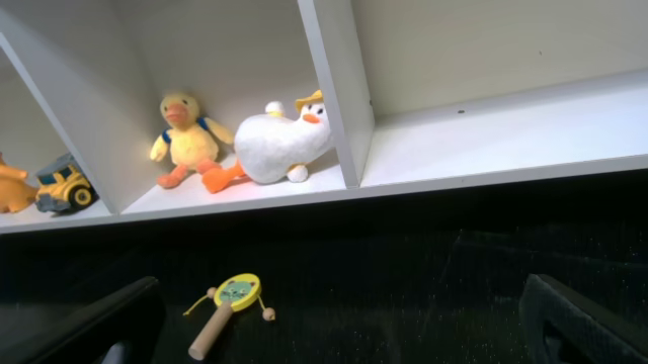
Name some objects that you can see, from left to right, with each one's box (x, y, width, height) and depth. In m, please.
white shelf: [0, 199, 115, 35]; 0.491 m
yellow toy truck: [35, 154, 61, 58]; 0.447 m
white shelf: [120, 151, 225, 69]; 0.403 m
yellow duck plush toy: [150, 93, 84, 95]; 0.454 m
yellow rattle drum: [183, 273, 92, 87]; 0.348 m
white duck plush toy: [202, 90, 130, 103]; 0.344 m
orange toy: [202, 160, 44, 33]; 0.396 m
white shelf: [361, 73, 287, 121]; 0.305 m

